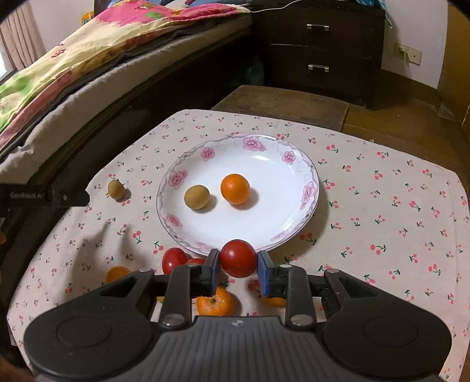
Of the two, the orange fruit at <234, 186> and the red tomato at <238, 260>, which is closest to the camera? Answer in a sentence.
Between the orange fruit at <234, 186> and the red tomato at <238, 260>, the one more in the foreground is the red tomato.
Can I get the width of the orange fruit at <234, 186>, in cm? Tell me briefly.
The orange fruit at <234, 186> is approximately 3.2 centimetres in width.
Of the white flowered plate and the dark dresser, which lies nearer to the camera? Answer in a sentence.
In the comparison between the white flowered plate and the dark dresser, the closer to the camera is the white flowered plate.
